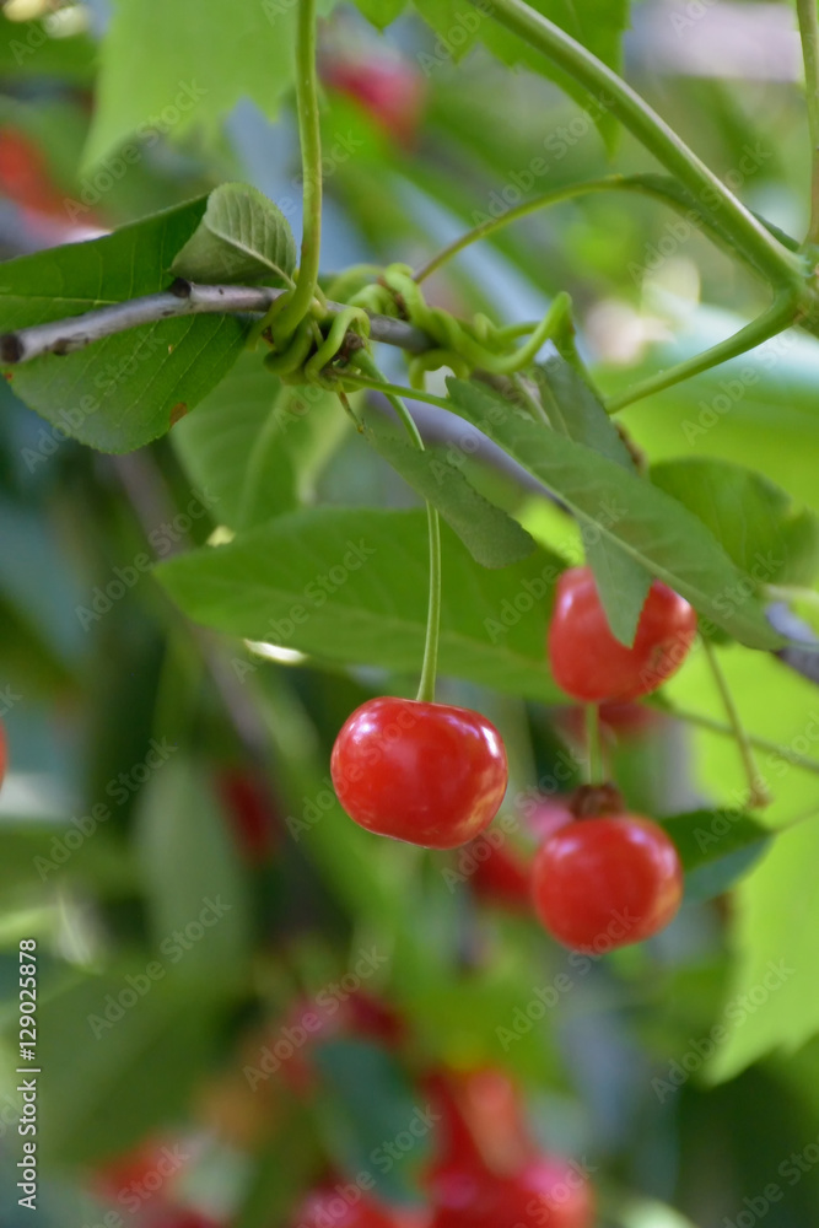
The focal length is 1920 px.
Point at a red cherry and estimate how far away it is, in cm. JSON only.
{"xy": [420, 771], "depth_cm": 21.9}
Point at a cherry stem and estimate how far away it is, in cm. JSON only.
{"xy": [434, 534], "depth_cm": 22.4}
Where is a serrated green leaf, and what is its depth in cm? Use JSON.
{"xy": [373, 596], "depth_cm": 26.6}
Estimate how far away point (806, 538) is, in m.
0.251
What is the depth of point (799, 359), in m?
0.390
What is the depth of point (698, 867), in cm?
27.7
